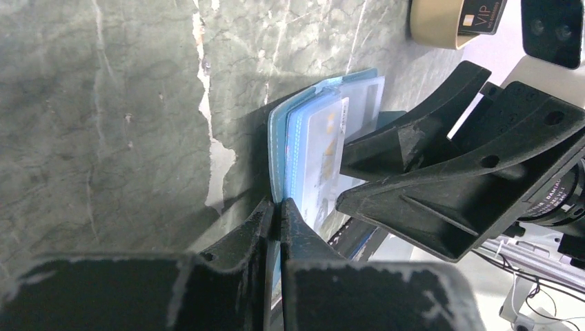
[request] How far off is the spot at pixel (498, 14) from whoever took this picture, in centimeters?
[reply] about 31.3 cm
[request] Determine the distance from the spot at pixel (528, 289) to the spot at pixel (498, 14). Measure in centimeters.
[reply] about 69.9 cm
[request] Quick one: the spot at pixel (528, 289) or the spot at pixel (347, 127), which is farther out from the camera?
[reply] the spot at pixel (528, 289)
[request] Could you estimate how far the spot at pixel (536, 29) is from the camera, in centimeters?
[reply] about 17.8 cm
[request] Tell me the distance between the spot at pixel (241, 183) and the spot at pixel (200, 154). Measure in centimeters.
[reply] about 3.3 cm
[request] which is deeper the spot at pixel (241, 183) or the spot at pixel (200, 154)
[reply] the spot at pixel (241, 183)
[request] Find the real distance, not the image one, between the spot at pixel (347, 127) and the spot at pixel (225, 246). Measure in centimeters.
[reply] about 13.5 cm
